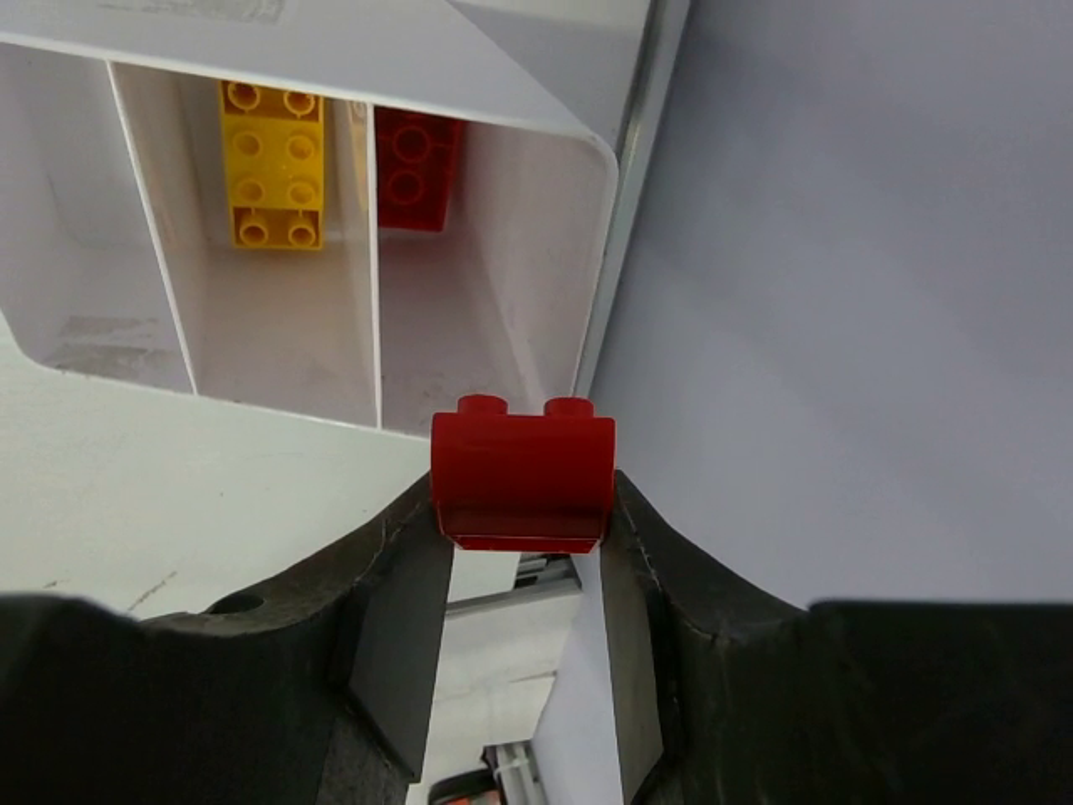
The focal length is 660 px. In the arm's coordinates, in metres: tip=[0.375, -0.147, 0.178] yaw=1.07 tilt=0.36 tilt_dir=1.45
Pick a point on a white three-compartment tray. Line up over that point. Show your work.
White three-compartment tray: at (590, 160)
Where the gripper would land: (526, 480)
Offset right in the picture ≈ 0.028 m
Offset up in the picture ≈ 0.055 m
Picture right, in the arm's axes = (cos(yaw), sin(yaw)) = (cos(1.07), sin(1.07)) = (0.480, 0.877)
Picture up, in the arm's axes = (-sin(yaw), cos(yaw)) = (-0.877, 0.480)
Move = offset right × picture right + offset up × picture up = 0.028 × (0.480, 0.877) + 0.055 × (-0.877, 0.480) = (-0.035, 0.051) m
Goal = tip + move = (0.375, -0.147) + (-0.035, 0.051) = (0.340, -0.096) m
Length of the move = √((-0.035)² + 0.051²) = 0.062 m
Lined up before moving (within 0.02 m)? 0.062 ≥ 0.02, so no
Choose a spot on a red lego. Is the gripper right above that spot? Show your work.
Red lego: at (413, 168)
Where the gripper would land: (526, 480)
Offset right in the picture ≈ 0.001 m
Offset up in the picture ≈ 0.017 m
Picture right, in the arm's axes = (cos(yaw), sin(yaw)) = (cos(1.07), sin(1.07)) = (0.480, 0.877)
Picture up, in the arm's axes = (-sin(yaw), cos(yaw)) = (-0.877, 0.480)
Move = offset right × picture right + offset up × picture up = 0.001 × (0.480, 0.877) + 0.017 × (-0.877, 0.480) = (-0.014, 0.009) m
Goal = tip + move = (0.375, -0.147) + (-0.014, 0.009) = (0.361, -0.138) m
Length of the move = √((-0.014)² + 0.009²) = 0.017 m
Lined up (within 0.02 m)? 0.017 < 0.02, so yes
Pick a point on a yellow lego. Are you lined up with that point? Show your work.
Yellow lego: at (269, 165)
Where the gripper would land: (526, 480)
Offset right in the picture ≈ -0.047 m
Offset up in the picture ≈ 0.023 m
Picture right, in the arm's axes = (cos(yaw), sin(yaw)) = (cos(1.07), sin(1.07)) = (0.480, 0.877)
Picture up, in the arm's axes = (-sin(yaw), cos(yaw)) = (-0.877, 0.480)
Move = offset right × picture right + offset up × picture up = -0.047 × (0.480, 0.877) + 0.023 × (-0.877, 0.480) = (-0.043, -0.030) m
Goal = tip + move = (0.375, -0.147) + (-0.043, -0.030) = (0.332, -0.177) m
Length of the move = √((-0.043)² + (-0.030)²) = 0.052 m
Lined up (within 0.02 m)? 0.052 ≥ 0.02, so no
